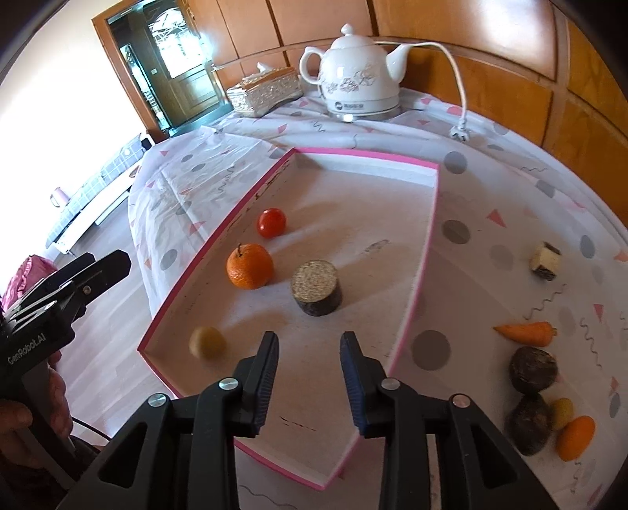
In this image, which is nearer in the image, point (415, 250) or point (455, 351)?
point (455, 351)

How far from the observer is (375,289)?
18.7cm

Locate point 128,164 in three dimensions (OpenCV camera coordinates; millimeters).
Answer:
(-1607, -975, 1547)

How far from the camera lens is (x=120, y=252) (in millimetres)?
119

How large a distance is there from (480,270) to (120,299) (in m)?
1.479

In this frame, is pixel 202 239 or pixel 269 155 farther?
pixel 269 155

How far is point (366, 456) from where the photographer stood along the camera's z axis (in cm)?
12.3

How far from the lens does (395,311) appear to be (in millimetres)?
172

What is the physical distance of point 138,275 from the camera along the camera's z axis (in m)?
1.096

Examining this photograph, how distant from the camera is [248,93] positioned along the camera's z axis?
1.496 feet

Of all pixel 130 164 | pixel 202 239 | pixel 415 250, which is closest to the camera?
pixel 415 250

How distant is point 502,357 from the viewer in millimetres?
135

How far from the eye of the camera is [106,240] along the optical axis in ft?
4.993

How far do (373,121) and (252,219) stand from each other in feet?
0.890

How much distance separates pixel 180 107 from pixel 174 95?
26.8 cm

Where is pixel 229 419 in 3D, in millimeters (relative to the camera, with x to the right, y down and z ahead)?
(-24, 45, 62)

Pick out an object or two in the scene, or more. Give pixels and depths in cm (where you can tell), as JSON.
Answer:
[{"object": "tomato", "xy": [272, 223], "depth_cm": 22.7}, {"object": "orange fruit", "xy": [575, 438]}, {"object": "brown cut cylinder", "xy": [316, 288], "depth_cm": 16.8}, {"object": "carrot", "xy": [526, 332]}, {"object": "pink-rimmed tray", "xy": [424, 251]}, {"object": "pale cube", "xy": [546, 261]}]

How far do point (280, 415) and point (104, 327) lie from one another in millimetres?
1378
